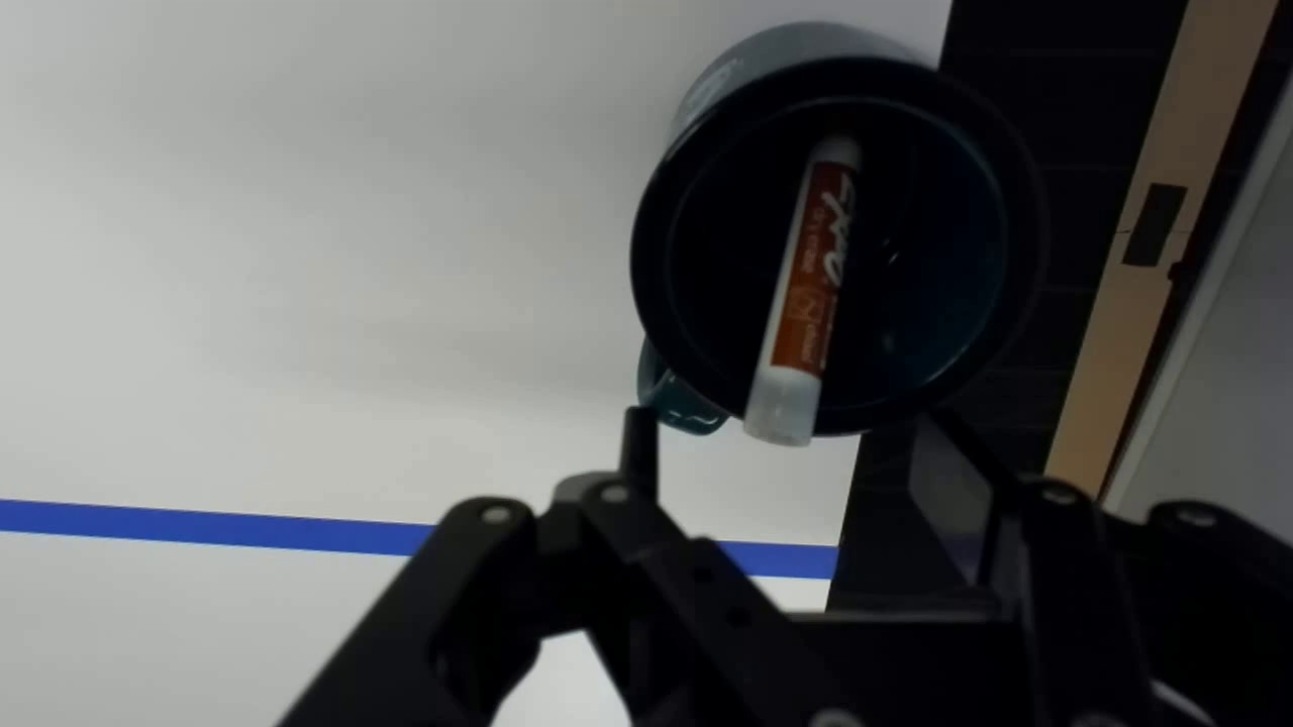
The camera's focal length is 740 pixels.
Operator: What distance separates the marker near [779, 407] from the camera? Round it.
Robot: 0.20m
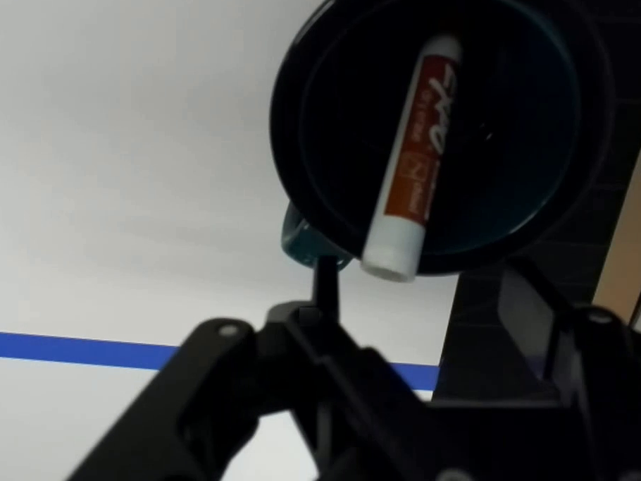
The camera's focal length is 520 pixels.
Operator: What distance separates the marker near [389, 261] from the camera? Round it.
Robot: 0.16m
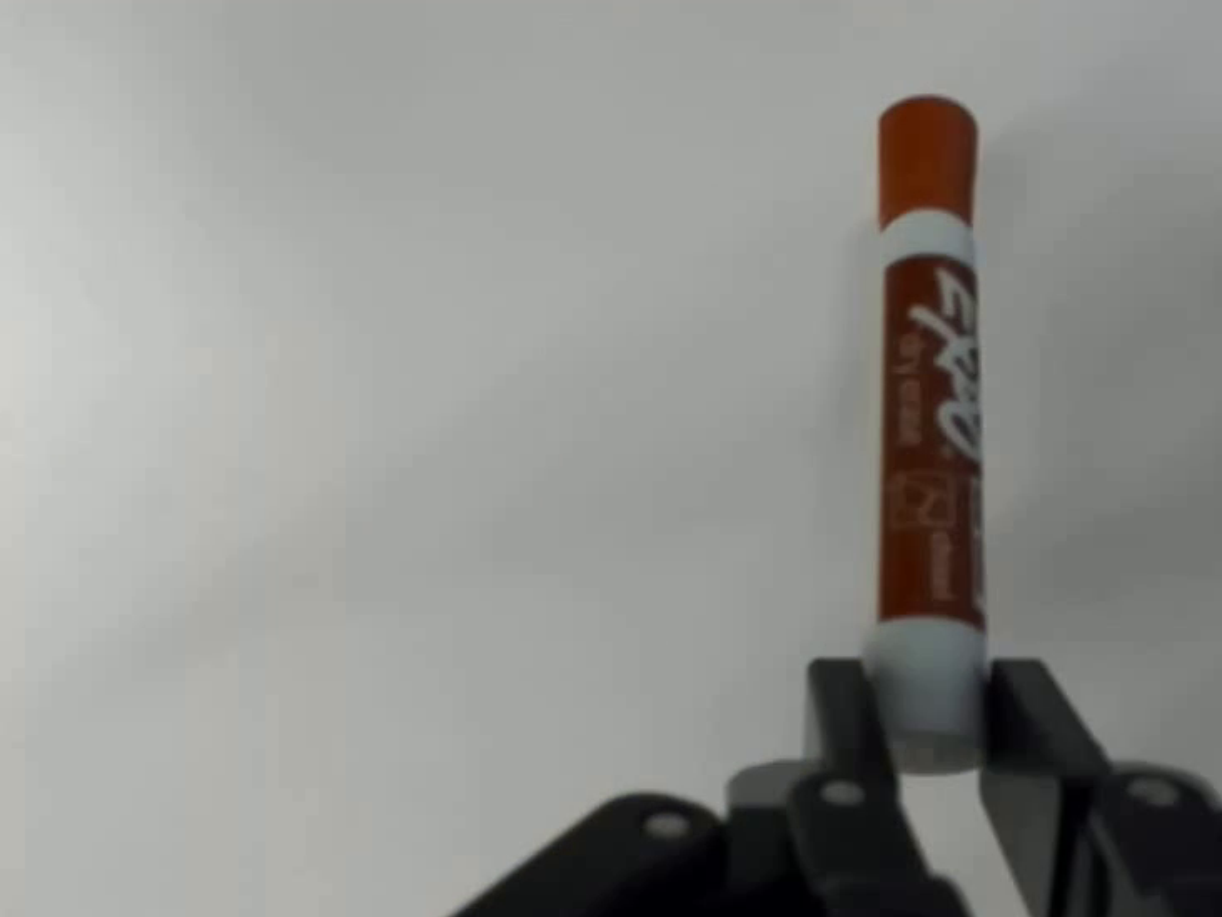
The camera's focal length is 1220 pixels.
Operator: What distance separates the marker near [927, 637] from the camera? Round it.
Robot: 0.17m
